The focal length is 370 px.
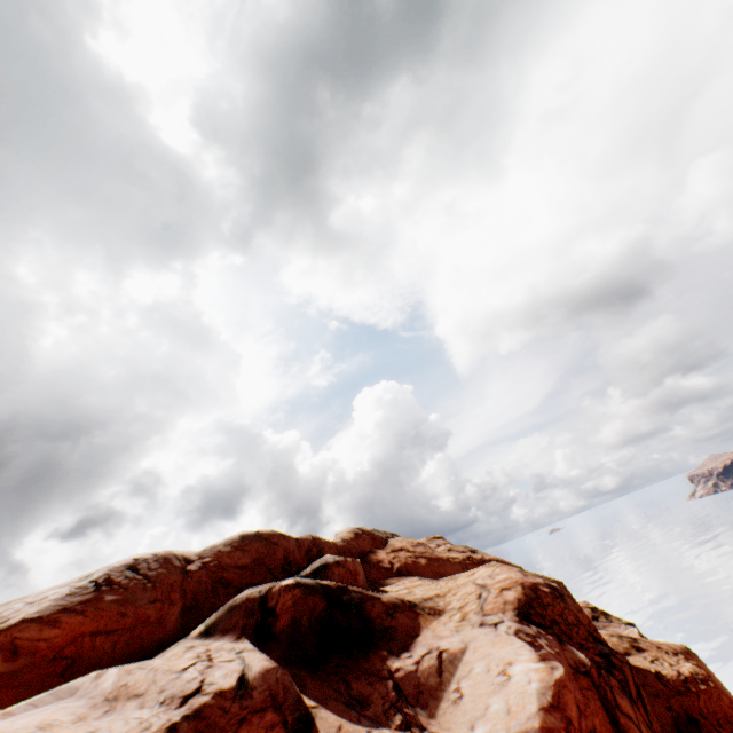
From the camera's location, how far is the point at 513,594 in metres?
20.0

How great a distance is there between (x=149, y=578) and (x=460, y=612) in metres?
17.8

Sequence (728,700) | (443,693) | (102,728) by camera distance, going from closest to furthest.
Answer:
(102,728), (443,693), (728,700)

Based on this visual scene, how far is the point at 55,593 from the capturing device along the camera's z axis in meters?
19.0

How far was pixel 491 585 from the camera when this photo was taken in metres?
21.6

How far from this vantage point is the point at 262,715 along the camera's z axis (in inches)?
492

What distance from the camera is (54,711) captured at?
11.7 meters

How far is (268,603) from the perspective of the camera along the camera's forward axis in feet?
60.3

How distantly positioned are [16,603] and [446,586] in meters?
24.3

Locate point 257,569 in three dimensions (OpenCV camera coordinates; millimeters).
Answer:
(-7144, 13278, 23938)

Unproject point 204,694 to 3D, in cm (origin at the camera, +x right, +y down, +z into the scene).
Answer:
(-560, 1134, 1266)

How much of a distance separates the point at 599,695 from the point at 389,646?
8.90m

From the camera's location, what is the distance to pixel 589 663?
1595 centimetres

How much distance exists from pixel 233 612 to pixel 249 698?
6.28m

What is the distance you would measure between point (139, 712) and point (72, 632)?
824 cm

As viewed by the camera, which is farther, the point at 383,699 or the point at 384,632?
the point at 384,632

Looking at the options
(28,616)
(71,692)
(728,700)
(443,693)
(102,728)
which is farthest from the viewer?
(728,700)

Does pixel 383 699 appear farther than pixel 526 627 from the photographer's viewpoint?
No

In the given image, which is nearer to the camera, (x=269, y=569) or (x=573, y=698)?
(x=573, y=698)

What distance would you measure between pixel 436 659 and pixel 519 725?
15.7ft

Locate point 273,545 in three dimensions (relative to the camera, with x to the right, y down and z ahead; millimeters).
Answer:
(-6459, 12402, 25359)

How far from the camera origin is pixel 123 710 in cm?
1205

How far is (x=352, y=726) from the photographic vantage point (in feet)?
40.9
